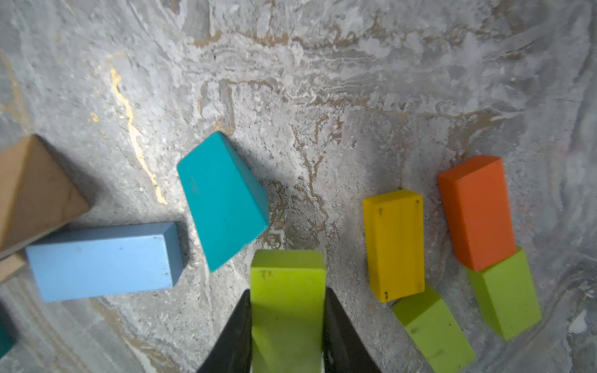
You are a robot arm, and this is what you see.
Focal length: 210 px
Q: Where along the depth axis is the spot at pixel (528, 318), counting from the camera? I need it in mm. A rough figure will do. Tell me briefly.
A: That's 142 millimeters.
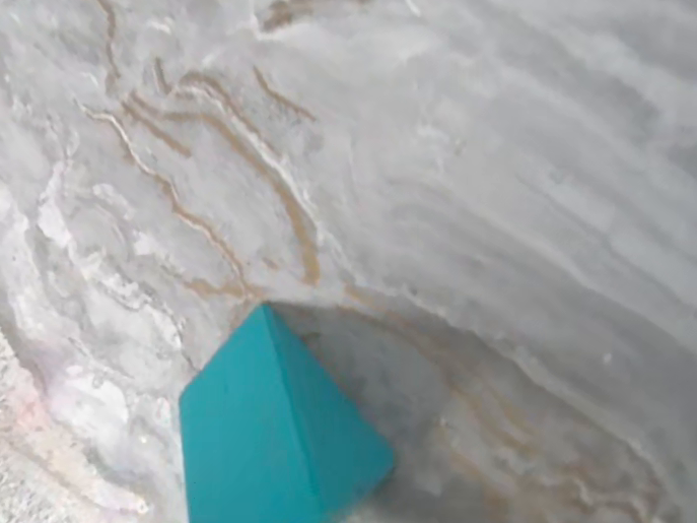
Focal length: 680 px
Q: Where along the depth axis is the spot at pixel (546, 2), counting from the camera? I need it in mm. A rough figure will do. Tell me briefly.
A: That's 127 millimeters.
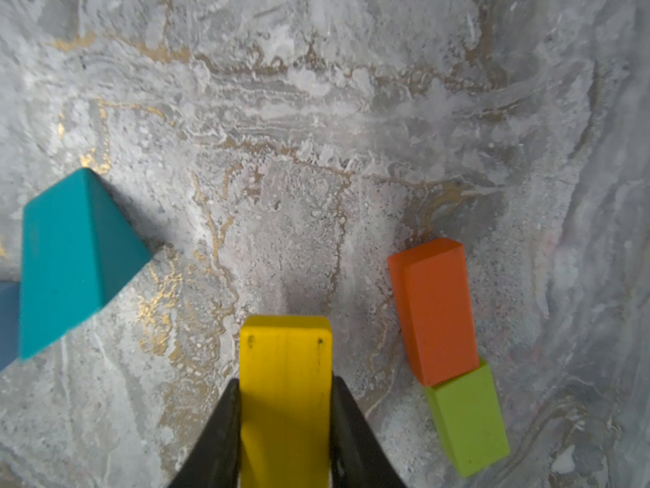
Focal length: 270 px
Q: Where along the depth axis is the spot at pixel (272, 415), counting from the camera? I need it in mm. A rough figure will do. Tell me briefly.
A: That's 82 millimeters.
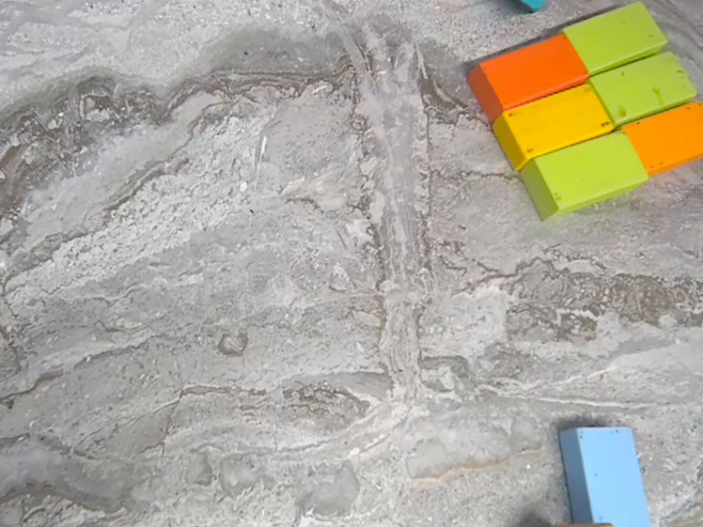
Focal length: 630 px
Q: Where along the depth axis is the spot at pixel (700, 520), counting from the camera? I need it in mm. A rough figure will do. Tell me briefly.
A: That's 326 millimeters.
